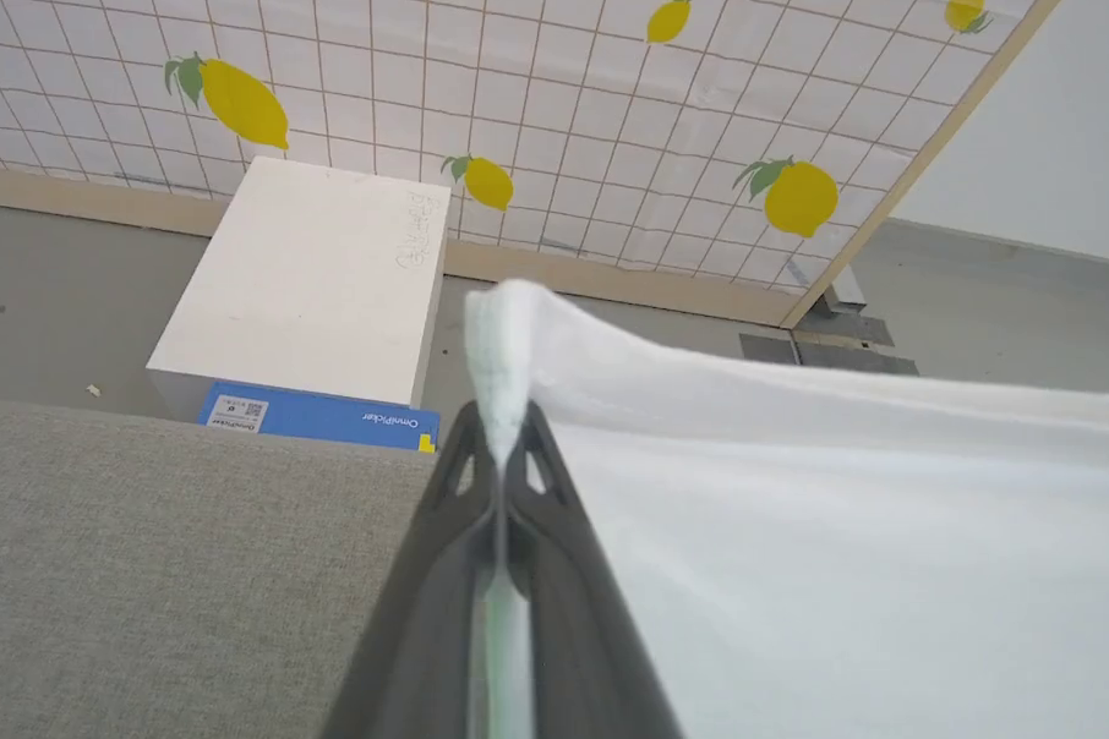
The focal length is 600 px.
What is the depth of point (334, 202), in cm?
65.4
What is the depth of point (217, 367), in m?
0.523
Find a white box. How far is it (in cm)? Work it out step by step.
Position in the image: (312, 290)
Opposite edges: (189, 282), (432, 322)
Size in the image = sqrt((432 - 189)^2 + (322 - 282)^2) = 246 px
True size ≈ 23.3 cm
Distance = focal length * true size / size in the image = 600 * 23.3 / 246 = 56.8 cm
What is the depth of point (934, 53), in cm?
52.1
